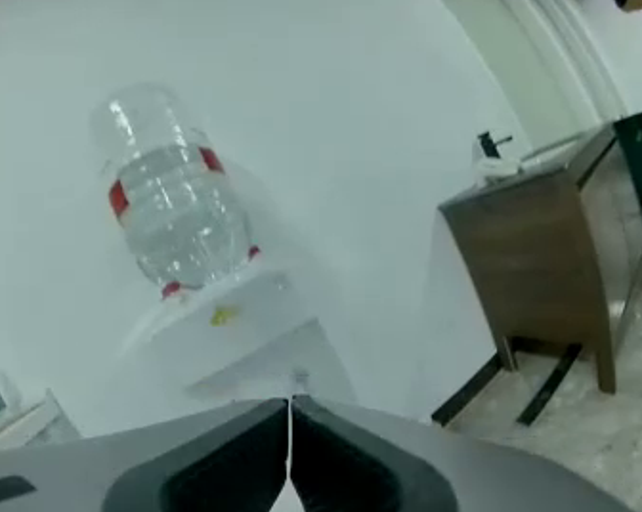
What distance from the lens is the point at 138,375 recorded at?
2.126 feet

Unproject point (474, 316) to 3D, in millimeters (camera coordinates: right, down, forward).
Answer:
(596, 231, 1049)

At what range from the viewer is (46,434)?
48.8cm

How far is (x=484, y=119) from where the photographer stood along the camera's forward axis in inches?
47.21

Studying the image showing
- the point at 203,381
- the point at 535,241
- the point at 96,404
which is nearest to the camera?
the point at 203,381

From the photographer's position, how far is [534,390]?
2.903ft

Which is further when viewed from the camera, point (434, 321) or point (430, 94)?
point (430, 94)

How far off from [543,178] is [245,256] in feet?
2.560

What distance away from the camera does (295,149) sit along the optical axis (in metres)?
0.860

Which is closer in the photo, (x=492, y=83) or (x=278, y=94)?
(x=278, y=94)

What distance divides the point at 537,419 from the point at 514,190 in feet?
2.406

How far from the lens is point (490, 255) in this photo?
933 millimetres

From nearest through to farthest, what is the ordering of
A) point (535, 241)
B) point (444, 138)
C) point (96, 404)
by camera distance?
1. point (96, 404)
2. point (535, 241)
3. point (444, 138)

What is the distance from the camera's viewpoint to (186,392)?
1.305ft

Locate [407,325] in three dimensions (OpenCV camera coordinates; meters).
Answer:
(0.291, 0.231, 0.937)

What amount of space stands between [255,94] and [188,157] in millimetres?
485

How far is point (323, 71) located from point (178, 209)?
78.9cm

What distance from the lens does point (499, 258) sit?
2.977ft

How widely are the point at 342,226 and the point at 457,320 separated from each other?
56.1cm

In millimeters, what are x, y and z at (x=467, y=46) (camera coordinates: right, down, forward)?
(792, -1087, 1251)

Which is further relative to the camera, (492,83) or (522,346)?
(492,83)

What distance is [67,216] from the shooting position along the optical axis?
613 mm

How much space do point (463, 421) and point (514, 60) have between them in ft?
6.758
